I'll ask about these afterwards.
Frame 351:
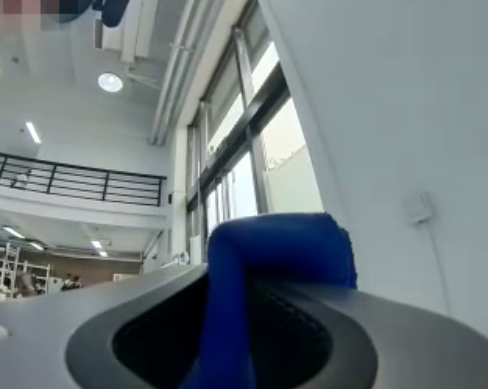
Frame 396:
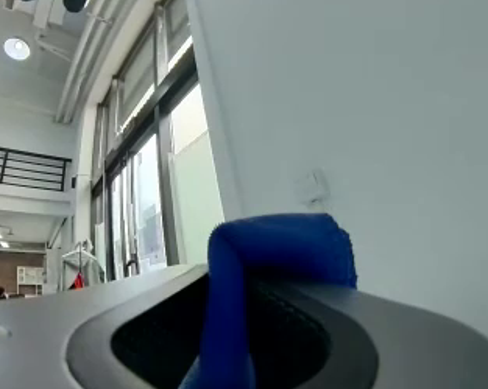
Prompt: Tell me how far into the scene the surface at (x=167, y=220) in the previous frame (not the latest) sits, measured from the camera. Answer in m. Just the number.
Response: 4.846

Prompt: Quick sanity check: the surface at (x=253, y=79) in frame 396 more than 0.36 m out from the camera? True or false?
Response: true

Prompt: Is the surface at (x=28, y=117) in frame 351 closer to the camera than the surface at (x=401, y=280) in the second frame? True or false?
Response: false

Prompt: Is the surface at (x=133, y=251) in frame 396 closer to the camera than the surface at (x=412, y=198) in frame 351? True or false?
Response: false

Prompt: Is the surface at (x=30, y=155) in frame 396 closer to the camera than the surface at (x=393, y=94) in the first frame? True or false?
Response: false

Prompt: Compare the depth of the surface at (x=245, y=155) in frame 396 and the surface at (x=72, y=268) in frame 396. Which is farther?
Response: surface at (x=72, y=268) in frame 396

